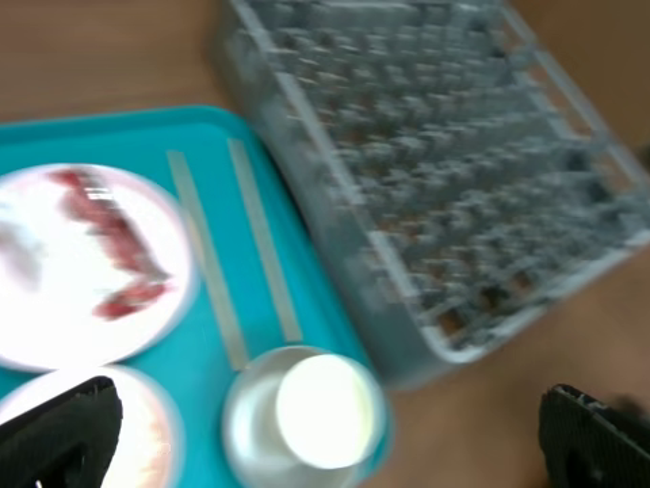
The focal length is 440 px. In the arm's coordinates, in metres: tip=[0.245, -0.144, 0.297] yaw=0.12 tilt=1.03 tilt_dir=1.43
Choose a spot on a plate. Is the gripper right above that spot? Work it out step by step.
Plate: pixel (34, 334)
Where the gripper would land: (175, 464)
Offset right in the image ≈ -0.117 m
Offset up in the image ≈ 0.088 m
Image right, in the arm's axes = (cos(yaw), sin(yaw)) = (cos(0.12), sin(0.12)) = (0.993, 0.120)
Image up, in the arm's axes = (-sin(yaw), cos(yaw)) = (-0.120, 0.993)
Move = offset right × image right + offset up × image up = -0.117 × (0.993, 0.120) + 0.088 × (-0.120, 0.993) = (-0.127, 0.073) m
Target = tip + move = (0.245, -0.144) + (-0.127, 0.073) = (0.118, -0.071) m
Length of the move = √((-0.127)² + 0.073²) = 0.146 m
Lined up (within 0.02 m)? 0.146 ≥ 0.02, so no
